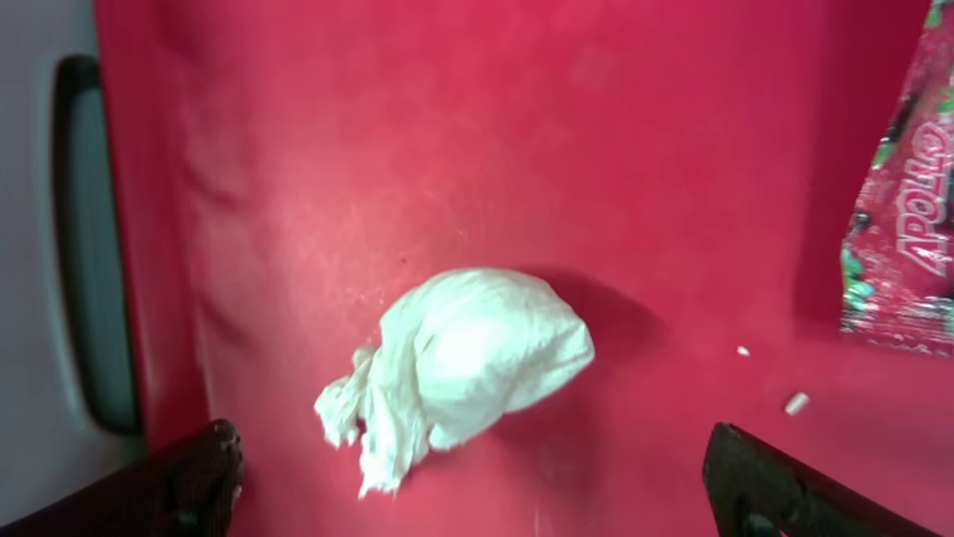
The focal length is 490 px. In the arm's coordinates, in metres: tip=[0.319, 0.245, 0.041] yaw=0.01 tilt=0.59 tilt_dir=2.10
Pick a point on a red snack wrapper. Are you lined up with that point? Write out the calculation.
Red snack wrapper: at (896, 246)
Spot straight below the gripper: (501, 418)
Offset right in the image ≈ 0.087 m
Offset up in the image ≈ 0.041 m
Image right, in the arm's axes = (cos(yaw), sin(yaw)) = (cos(0.01), sin(0.01)) = (1.000, 0.010)
Image up, in the arm's axes = (-sin(yaw), cos(yaw)) = (-0.010, 1.000)
Move = offset right × image right + offset up × image up = 0.087 × (1.000, 0.010) + 0.041 × (-0.010, 1.000) = (0.087, 0.042) m
New position = tip + move = (0.319, 0.245) + (0.087, 0.042) = (0.406, 0.287) m
Distance to move = √(0.087² + 0.042²) = 0.097 m
Lined up (within 0.02 m)? 0.097 ≥ 0.02, so no
